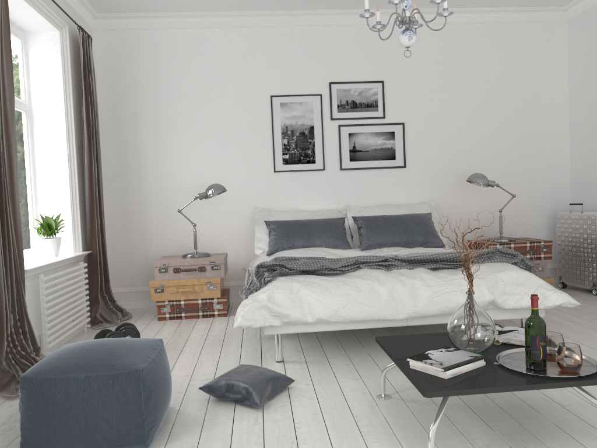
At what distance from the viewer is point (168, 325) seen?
4586 millimetres

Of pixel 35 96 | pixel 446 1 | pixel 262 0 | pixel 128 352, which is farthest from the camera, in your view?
pixel 262 0

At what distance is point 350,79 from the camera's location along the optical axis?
18.2 feet

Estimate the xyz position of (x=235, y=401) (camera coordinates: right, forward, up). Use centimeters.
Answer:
(-33, 270, -93)

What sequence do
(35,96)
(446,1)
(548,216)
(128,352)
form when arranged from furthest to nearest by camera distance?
1. (548,216)
2. (35,96)
3. (446,1)
4. (128,352)

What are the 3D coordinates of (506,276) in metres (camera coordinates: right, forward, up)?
(1.38, 3.43, -0.35)

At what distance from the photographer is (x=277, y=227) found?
5012mm

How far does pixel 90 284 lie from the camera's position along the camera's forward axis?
4677mm

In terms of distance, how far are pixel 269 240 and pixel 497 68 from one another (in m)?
3.16

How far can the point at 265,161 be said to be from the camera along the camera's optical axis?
5.50 m

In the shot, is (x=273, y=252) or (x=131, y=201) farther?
(x=131, y=201)

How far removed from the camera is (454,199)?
5.68 meters

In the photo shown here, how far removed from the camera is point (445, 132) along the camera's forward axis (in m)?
5.64

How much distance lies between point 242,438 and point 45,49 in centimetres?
383

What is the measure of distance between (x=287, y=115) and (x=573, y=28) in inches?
128

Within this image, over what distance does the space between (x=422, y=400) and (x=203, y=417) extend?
1.11 meters

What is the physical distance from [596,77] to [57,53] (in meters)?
5.18

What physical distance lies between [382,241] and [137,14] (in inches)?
132

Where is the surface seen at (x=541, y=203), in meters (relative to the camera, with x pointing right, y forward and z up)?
(2.71, 5.76, 0.23)

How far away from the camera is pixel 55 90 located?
450 cm

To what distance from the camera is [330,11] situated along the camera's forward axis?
542 centimetres

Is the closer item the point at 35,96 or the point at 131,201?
the point at 35,96

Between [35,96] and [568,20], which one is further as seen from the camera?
[568,20]
